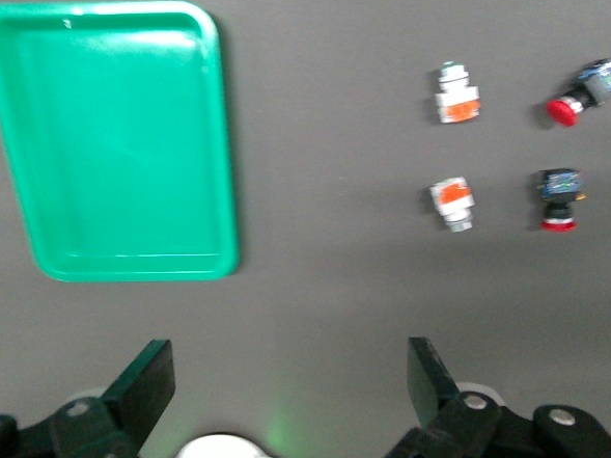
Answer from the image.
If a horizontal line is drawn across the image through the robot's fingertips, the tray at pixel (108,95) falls above it.
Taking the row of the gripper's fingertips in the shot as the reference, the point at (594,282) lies above it.
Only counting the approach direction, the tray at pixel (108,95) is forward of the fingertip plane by 0.335 m.
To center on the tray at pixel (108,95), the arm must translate left.
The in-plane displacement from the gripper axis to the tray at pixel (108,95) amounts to 0.243 m to the left and 0.176 m up.
